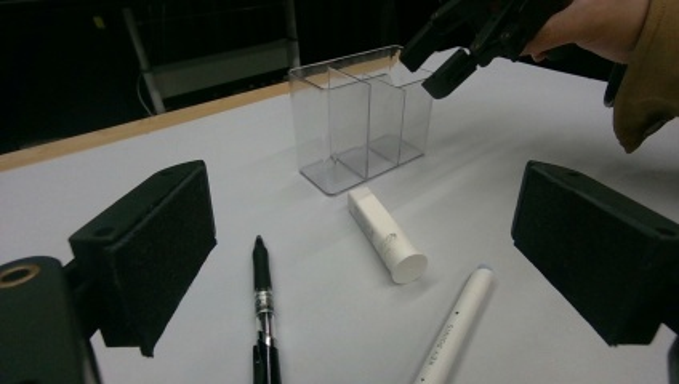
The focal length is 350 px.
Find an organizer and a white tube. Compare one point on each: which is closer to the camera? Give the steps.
Organizer: pixel (361, 100), depth ≈ 28.3 cm
White tube: pixel (404, 260), depth ≈ 22.5 cm
Depths: 22.5 < 28.3
Closer: white tube
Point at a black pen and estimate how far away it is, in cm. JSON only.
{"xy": [265, 352], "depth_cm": 19.2}
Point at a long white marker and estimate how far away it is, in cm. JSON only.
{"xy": [442, 357], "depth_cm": 18.4}
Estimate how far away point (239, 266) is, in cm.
25.7
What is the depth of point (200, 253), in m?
0.090
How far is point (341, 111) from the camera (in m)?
0.278
